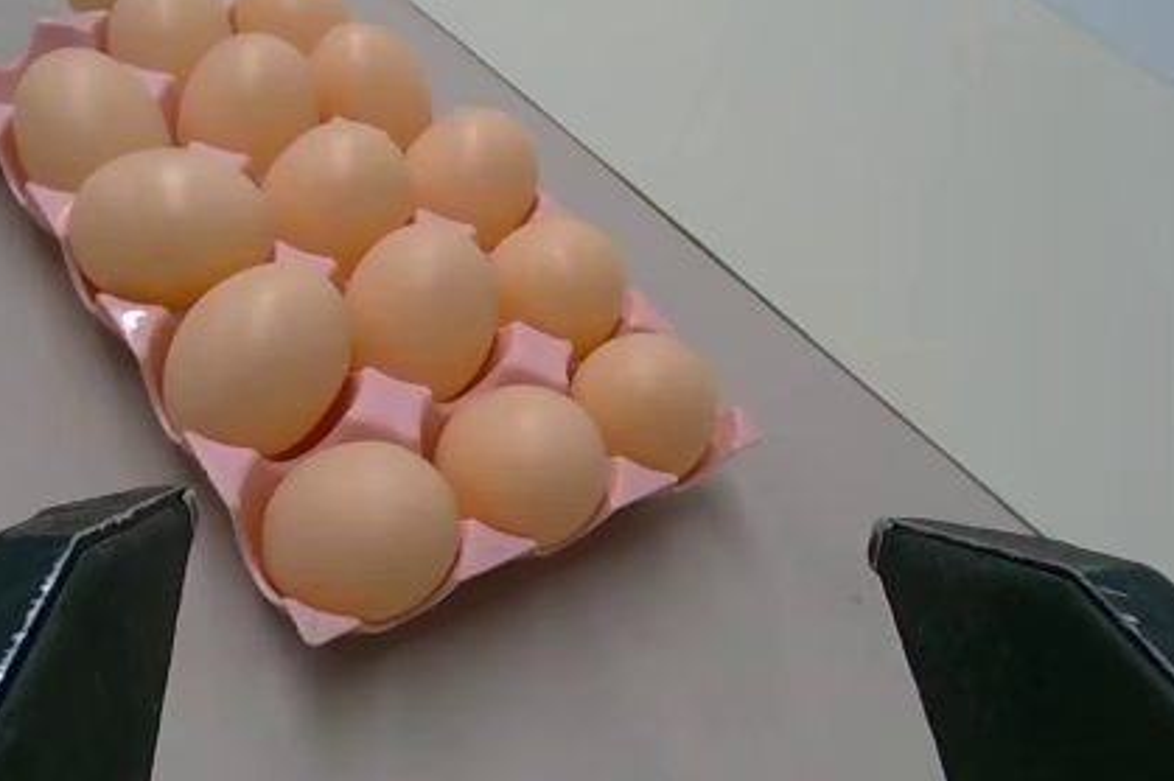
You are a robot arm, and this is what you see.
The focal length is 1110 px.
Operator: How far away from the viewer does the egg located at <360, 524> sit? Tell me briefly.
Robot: Depth: 9.0 in.
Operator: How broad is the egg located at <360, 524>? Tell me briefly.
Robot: Maybe 1.7 in.
